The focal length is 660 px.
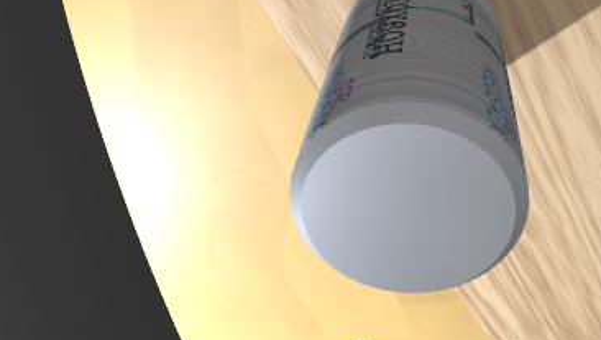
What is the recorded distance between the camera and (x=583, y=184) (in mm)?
299

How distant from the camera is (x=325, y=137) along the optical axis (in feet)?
0.551

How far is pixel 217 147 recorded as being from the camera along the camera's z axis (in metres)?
0.326

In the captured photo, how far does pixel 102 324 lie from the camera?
37.15 inches

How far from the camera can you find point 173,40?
0.297 metres

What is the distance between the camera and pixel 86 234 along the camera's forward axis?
0.918 m

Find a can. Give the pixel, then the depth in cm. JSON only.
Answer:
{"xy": [412, 140], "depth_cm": 16.1}
